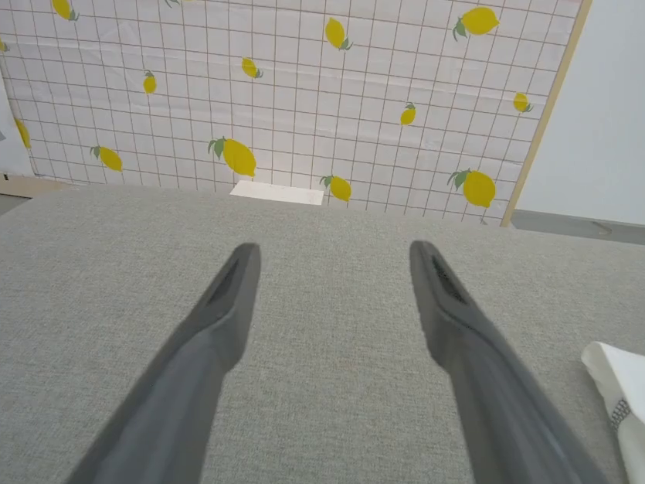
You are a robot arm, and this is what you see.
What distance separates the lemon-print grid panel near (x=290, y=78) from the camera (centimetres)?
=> 82.7cm
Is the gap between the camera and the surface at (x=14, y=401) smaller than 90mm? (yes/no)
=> no
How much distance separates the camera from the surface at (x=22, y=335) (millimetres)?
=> 249mm
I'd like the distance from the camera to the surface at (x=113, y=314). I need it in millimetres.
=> 271mm
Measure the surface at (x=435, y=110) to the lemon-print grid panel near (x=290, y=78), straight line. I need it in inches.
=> 13.0in
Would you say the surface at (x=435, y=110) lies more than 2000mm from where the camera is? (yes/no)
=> no
